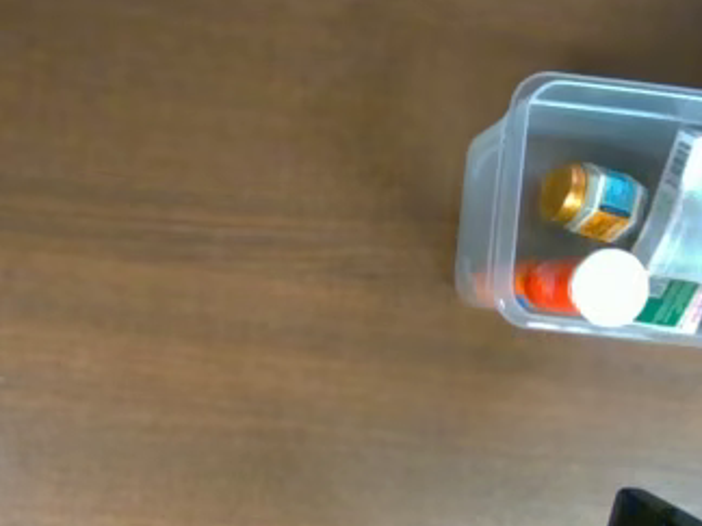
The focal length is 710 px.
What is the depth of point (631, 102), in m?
0.376
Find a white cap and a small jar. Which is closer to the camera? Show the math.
White cap: pixel (607, 288), depth ≈ 31.8 cm
Small jar: pixel (594, 195), depth ≈ 41.5 cm
Depths: 31.8 < 41.5
Closer to the camera: white cap
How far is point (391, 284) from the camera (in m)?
0.454
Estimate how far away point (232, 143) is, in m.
0.445
